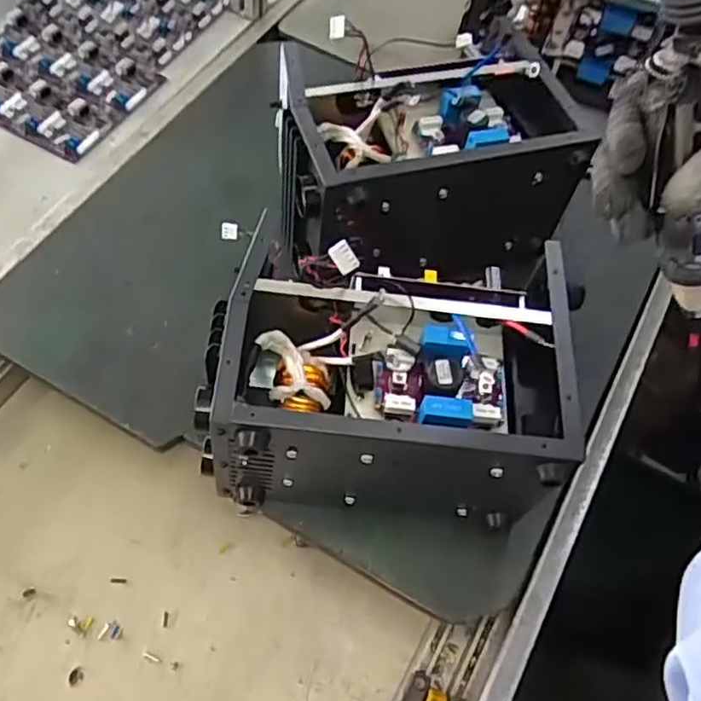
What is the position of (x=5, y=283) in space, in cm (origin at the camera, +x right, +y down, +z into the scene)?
(-36.4, -6.7, 66.9)

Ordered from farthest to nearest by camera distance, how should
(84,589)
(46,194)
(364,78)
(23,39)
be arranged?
(23,39) > (46,194) > (364,78) > (84,589)

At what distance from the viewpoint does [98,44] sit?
2.948ft

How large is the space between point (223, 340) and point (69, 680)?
34.5 centimetres

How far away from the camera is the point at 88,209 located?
29.47 inches

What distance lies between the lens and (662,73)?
13.06 inches

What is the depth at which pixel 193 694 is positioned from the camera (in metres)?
0.55

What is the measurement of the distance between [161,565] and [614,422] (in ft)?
1.56

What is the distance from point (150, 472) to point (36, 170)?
1.275ft

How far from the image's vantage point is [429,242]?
0.69 meters

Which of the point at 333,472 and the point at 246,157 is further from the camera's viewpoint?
the point at 246,157

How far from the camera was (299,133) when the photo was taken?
620 mm

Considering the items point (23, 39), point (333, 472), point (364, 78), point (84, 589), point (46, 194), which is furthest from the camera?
point (23, 39)

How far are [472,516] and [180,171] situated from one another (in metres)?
0.52

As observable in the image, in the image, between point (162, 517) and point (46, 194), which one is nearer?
point (162, 517)

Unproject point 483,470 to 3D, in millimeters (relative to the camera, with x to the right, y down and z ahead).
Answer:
(97, 93, 494)

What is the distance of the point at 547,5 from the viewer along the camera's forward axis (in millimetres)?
967

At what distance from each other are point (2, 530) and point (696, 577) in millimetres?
600

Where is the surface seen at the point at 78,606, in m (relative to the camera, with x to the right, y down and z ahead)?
(-0.260, 0.244, 0.577)

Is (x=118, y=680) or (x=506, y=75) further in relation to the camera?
(x=506, y=75)

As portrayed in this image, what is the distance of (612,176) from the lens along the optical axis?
0.37 m

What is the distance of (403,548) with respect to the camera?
0.57 m

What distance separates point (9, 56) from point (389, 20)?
28.11 inches
